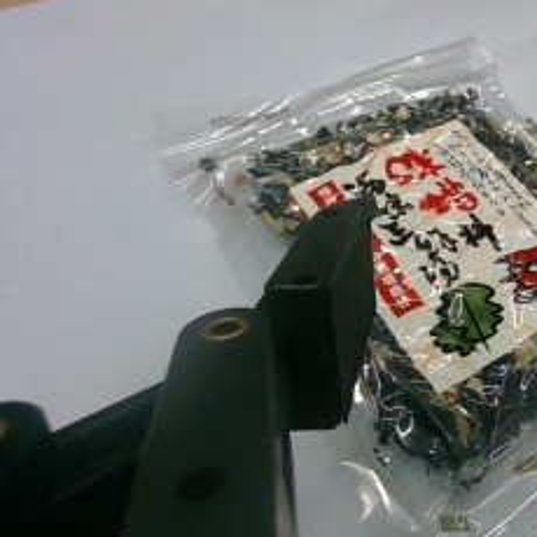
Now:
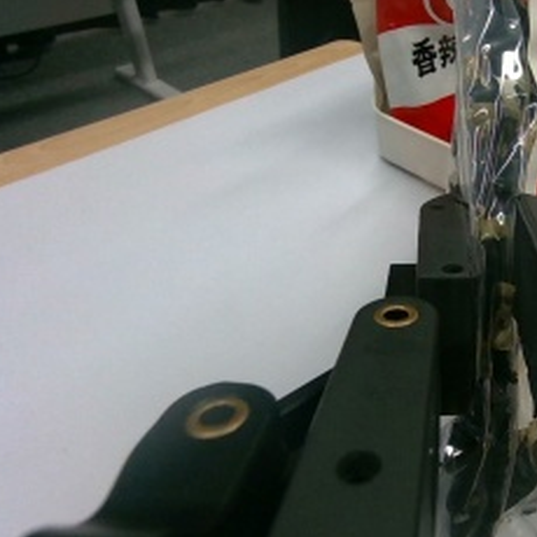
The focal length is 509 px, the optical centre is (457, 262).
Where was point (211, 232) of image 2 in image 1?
[388, 40]
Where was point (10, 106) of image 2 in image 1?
out of view
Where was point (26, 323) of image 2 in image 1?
[216, 94]
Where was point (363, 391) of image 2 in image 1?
on the gripper
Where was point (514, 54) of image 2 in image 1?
out of view
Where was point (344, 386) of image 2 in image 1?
on the gripper
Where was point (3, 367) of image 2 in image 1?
[199, 129]
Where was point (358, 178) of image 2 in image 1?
out of view
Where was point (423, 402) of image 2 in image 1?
on the gripper
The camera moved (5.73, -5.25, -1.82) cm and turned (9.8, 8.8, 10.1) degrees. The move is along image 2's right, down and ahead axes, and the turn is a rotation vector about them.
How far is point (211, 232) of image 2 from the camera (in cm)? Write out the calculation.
Same point in image 1: (388, 40)
Lens distortion: small
Corrected for the turn = (388, 40) rotated by (-9.8, -8.8, -10.1) degrees = (282, 153)
Disparity in y = 153 - 232 = -79 px
Pixels from centre = 153 - 262 = -109 px
Depth = (focal length * move down - pixels from centre * move ahead) / disparity = (509 * (-5.25) - (-109) * (-1.82)) / (-79) = (-2672.25 - 198.38) / (-79) = -2870.63 / (-79) = 36.3 cm
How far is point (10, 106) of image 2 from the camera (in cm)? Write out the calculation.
Same point in image 1: out of view, so can't triangulate
Depth ≈ 155.5 cm
